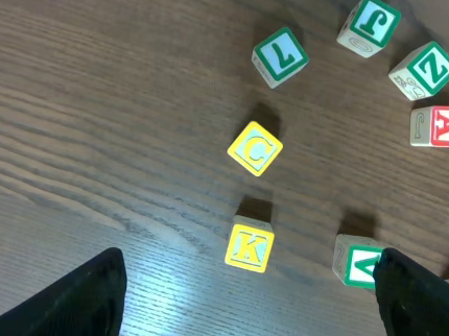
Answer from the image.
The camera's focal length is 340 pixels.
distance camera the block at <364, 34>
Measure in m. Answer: 0.245 m
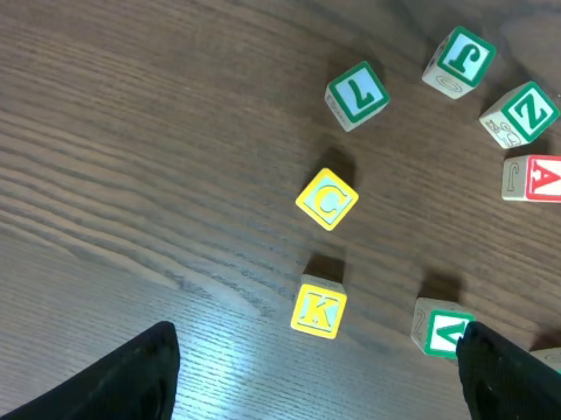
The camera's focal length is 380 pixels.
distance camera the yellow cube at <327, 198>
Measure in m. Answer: 0.240 m
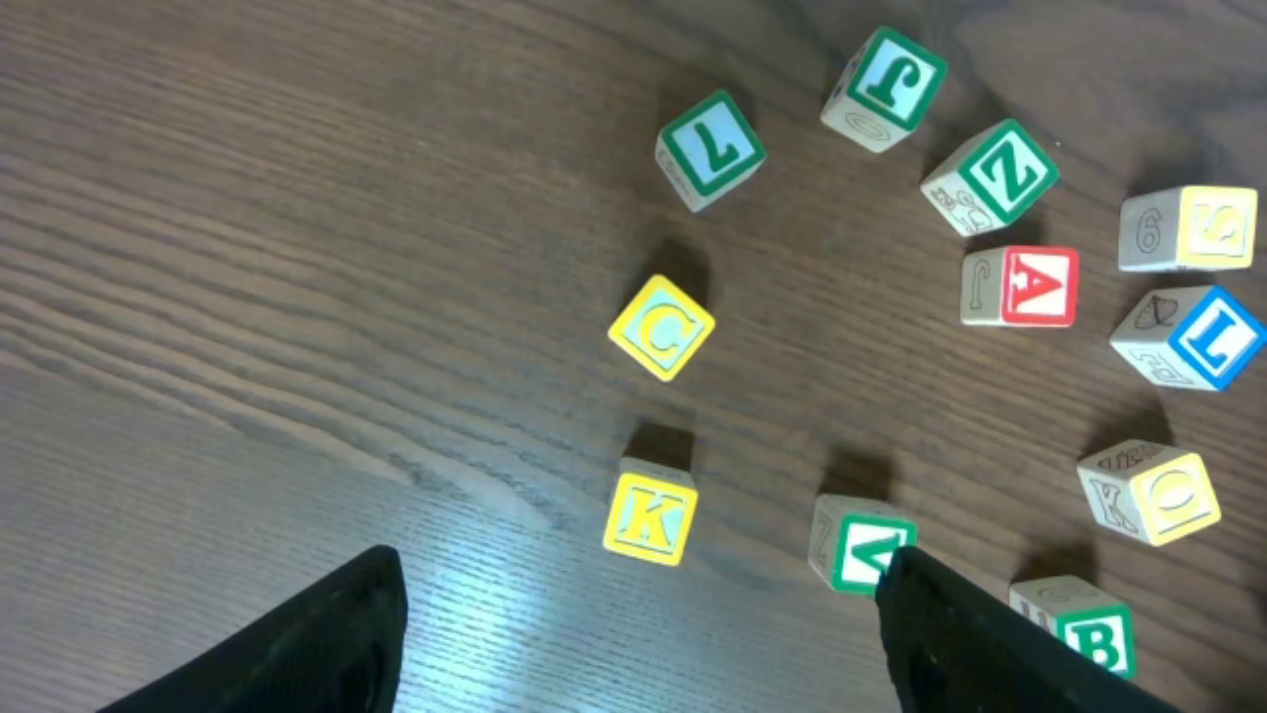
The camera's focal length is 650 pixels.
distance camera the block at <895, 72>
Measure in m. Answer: 0.238 m
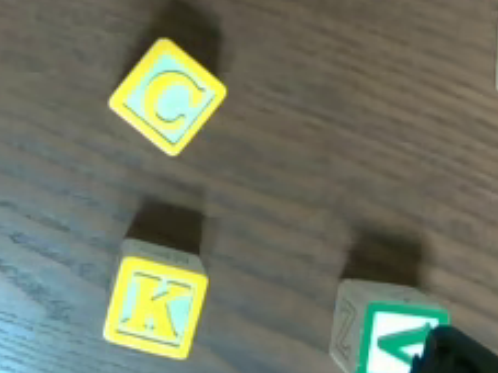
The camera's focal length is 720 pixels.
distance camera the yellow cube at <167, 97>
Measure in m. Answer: 0.240 m
